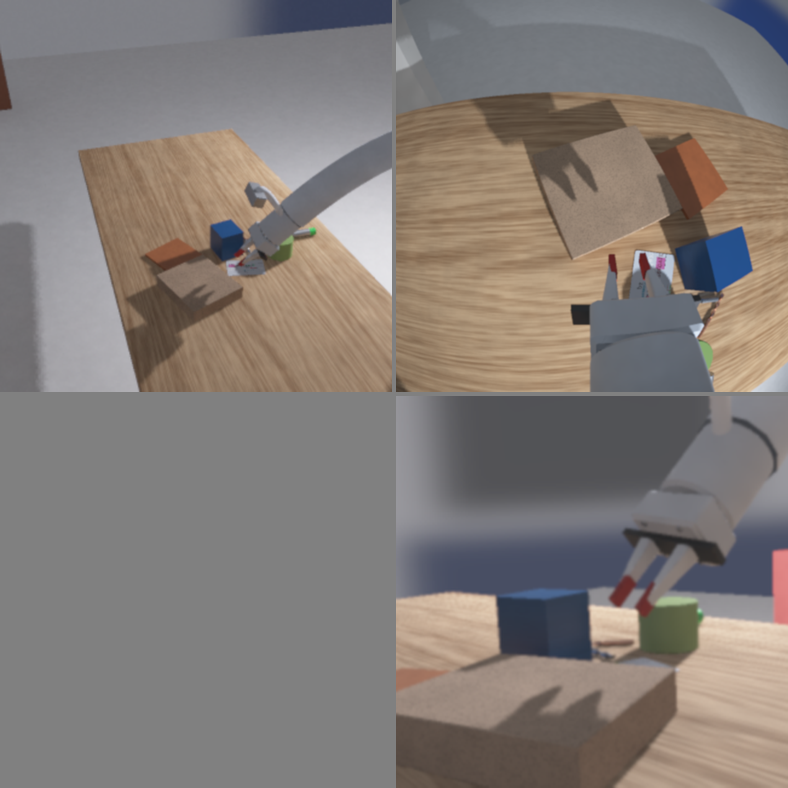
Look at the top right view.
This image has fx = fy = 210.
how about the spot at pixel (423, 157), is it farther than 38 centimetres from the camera no
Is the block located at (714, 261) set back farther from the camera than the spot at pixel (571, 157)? no
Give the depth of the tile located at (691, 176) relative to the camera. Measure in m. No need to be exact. 0.29 metres
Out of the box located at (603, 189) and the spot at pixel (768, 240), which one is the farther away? the spot at pixel (768, 240)
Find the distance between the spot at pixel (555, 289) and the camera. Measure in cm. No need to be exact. 22 centimetres
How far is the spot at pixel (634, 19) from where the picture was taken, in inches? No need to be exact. 64 inches
